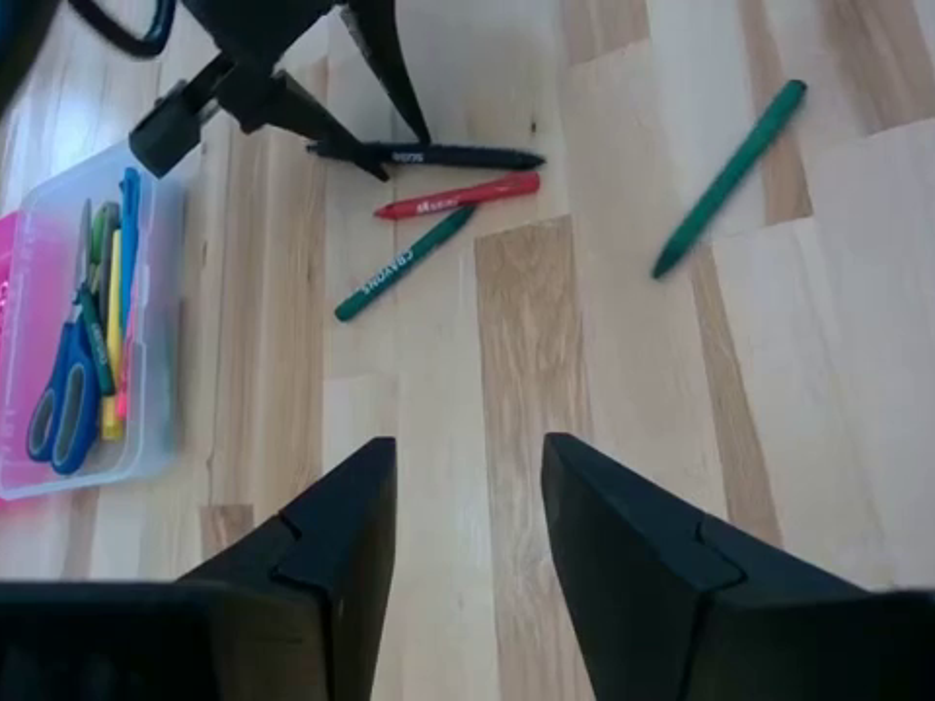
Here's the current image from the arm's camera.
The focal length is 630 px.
The horizontal and vertical correction to target the black pen at (413, 154) is 1.2 cm to the left and 4.3 cm up.
The left-right offset of the red pen at (521, 184) with respect to the end effector is 3.8 cm to the right.
Measured along the approach axis, the fingertips are short of the black pen at (413, 154) by 24.3 cm.
Along the gripper's pointing direction, the green pen at (439, 234) lies ahead of the fingertips by 21.1 cm.
